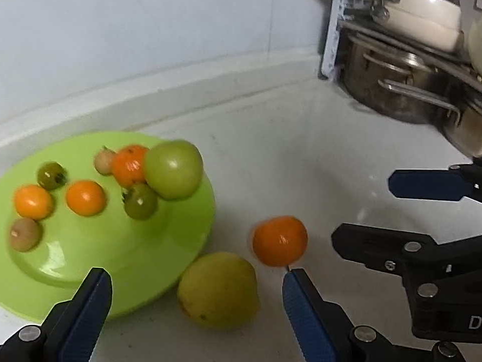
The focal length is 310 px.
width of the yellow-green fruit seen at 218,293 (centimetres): 5
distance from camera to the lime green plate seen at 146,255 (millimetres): 223
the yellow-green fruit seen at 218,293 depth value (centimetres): 17
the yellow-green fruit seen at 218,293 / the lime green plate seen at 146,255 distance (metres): 0.08
